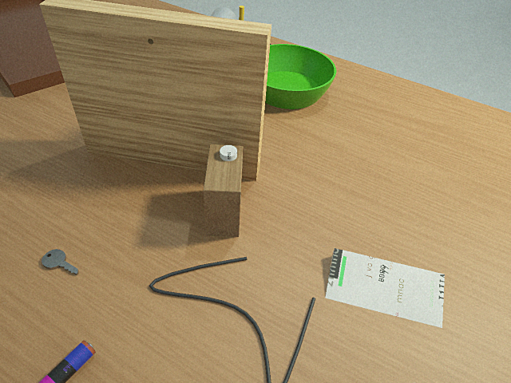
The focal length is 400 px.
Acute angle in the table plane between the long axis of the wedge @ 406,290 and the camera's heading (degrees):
79 deg
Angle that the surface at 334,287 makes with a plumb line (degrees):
74 deg
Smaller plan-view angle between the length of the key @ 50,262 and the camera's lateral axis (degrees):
39 deg
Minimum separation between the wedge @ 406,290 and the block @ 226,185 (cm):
10cm
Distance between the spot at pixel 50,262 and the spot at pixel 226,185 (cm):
18cm
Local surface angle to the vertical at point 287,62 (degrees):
25 deg
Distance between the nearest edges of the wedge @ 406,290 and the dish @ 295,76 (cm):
24cm
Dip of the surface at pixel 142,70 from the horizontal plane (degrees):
90 deg
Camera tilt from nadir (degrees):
44 deg
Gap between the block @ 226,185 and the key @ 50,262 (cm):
13cm
